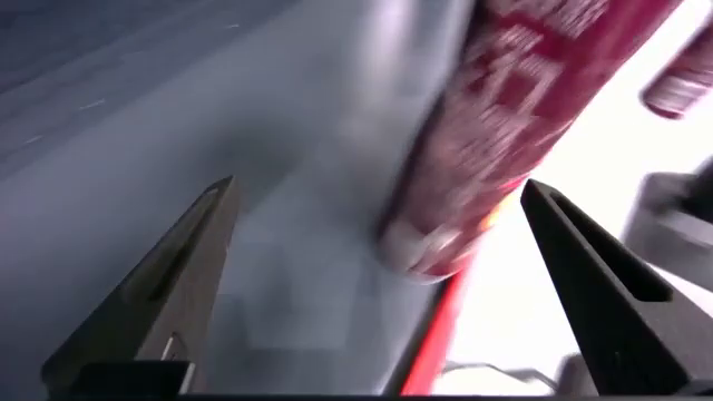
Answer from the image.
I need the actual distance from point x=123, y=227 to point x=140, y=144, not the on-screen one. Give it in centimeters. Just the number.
7.7
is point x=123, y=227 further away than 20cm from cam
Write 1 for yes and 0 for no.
1
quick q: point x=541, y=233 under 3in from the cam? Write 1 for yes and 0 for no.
0
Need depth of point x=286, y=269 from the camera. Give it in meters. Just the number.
0.241
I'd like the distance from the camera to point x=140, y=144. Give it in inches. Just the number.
11.3
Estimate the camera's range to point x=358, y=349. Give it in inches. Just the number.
8.5
